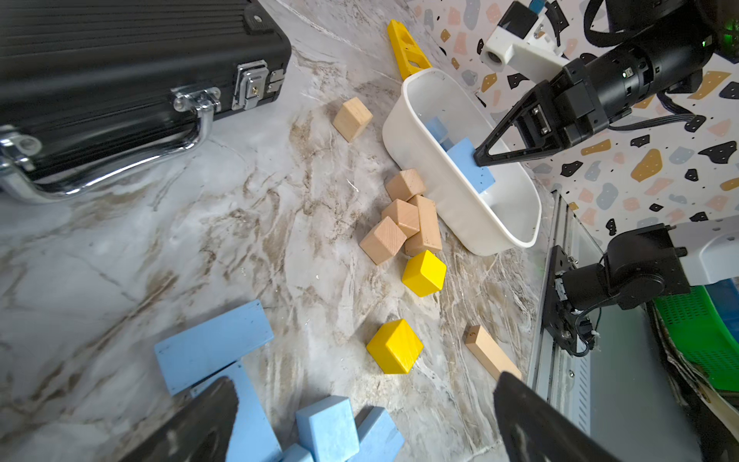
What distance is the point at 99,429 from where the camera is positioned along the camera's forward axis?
0.132 m

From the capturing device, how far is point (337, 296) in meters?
0.228

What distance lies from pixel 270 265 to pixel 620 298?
1.544ft

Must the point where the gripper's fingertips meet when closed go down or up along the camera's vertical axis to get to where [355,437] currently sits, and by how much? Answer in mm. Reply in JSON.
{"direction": "down", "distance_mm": 68}

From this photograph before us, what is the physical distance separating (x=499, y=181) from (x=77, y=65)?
1.518 ft

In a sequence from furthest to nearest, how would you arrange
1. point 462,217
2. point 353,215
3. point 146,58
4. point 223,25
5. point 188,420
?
point 462,217 → point 353,215 → point 223,25 → point 146,58 → point 188,420

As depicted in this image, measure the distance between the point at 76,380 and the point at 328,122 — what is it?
0.923 feet

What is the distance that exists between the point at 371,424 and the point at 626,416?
499mm

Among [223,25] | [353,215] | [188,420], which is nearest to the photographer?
[188,420]

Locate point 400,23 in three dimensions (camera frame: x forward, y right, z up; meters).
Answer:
(0.482, 0.064, 0.377)

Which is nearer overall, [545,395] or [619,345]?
[545,395]

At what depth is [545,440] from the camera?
0.225 feet

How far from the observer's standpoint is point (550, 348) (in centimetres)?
37.4

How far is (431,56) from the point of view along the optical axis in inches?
21.53

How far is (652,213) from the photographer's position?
59.3 centimetres

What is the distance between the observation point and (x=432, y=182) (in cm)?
31.6

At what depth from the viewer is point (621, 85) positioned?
0.799 feet

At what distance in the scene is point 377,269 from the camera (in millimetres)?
263

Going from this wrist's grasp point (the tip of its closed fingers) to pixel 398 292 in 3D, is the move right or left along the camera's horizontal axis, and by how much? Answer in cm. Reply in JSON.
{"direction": "right", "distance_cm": 3.3}

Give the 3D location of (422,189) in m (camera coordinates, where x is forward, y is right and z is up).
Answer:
(0.302, 0.066, 0.055)

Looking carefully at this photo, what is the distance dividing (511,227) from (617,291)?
0.541 feet

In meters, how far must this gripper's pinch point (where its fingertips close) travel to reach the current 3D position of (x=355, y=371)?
0.128

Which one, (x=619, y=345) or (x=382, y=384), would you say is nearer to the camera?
(x=382, y=384)

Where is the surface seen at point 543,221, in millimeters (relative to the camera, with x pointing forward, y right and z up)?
(537, 368, 36)

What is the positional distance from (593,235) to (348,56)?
0.729 m

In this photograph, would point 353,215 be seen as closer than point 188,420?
No

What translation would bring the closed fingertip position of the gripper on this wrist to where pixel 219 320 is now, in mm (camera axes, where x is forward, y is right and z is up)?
(69, -92, 3)
